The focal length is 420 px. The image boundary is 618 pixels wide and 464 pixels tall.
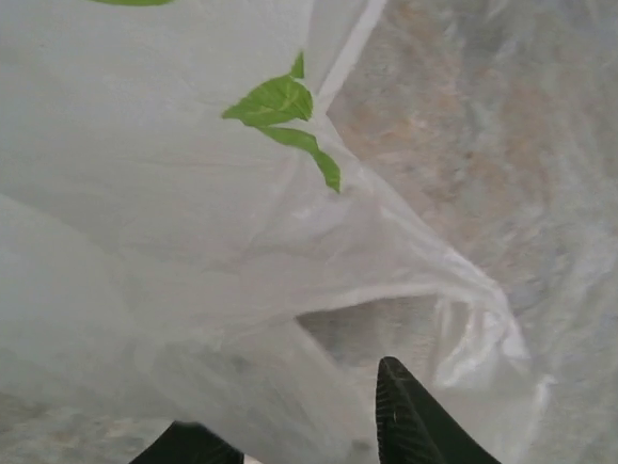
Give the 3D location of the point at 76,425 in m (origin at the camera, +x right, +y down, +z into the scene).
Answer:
(-0.086, 0.071, 0.151)

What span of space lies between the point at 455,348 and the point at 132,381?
154 millimetres

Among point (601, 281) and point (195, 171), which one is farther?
point (601, 281)

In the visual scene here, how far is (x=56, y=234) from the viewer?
160 millimetres

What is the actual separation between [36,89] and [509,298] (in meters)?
0.23

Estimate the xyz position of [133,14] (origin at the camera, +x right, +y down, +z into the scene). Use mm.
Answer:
(-72, -89, 171)

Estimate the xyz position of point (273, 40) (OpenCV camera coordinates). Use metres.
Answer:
(-0.016, -0.088, 0.192)

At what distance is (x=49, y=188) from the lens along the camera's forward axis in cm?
16.0

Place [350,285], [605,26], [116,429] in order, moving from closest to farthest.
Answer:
[116,429]
[350,285]
[605,26]

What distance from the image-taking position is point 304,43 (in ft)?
0.64

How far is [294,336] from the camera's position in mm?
184

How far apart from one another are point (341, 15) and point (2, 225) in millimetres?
170

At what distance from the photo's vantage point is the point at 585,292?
23.3 centimetres

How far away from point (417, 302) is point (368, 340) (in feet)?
0.12

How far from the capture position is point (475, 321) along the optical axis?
8.52 inches

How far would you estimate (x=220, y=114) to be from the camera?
181 mm

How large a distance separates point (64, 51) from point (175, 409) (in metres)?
0.15

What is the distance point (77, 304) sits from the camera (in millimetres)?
159

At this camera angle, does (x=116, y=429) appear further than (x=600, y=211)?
No

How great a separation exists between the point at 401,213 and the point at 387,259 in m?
0.02

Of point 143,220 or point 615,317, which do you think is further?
point 615,317

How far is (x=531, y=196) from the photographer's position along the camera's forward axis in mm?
225

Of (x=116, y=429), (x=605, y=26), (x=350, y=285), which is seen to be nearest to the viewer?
(x=116, y=429)
